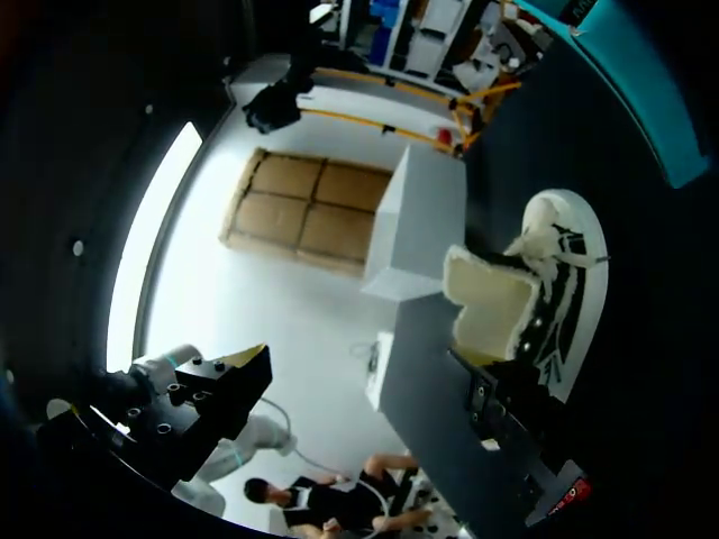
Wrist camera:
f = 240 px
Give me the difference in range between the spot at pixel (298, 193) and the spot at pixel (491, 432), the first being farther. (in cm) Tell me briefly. Approximately 154 cm.
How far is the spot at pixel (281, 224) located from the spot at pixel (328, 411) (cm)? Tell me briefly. Looks like 134 cm.
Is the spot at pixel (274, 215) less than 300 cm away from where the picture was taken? Yes.
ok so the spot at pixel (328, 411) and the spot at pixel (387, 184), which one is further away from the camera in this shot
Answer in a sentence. The farther one is the spot at pixel (387, 184).
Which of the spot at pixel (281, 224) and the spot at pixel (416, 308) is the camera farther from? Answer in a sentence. I'd go with the spot at pixel (281, 224).
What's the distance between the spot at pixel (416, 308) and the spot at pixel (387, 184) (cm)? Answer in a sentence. I'd say 126 cm.
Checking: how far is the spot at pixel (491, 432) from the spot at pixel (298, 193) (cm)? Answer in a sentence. It comes to 171 cm.
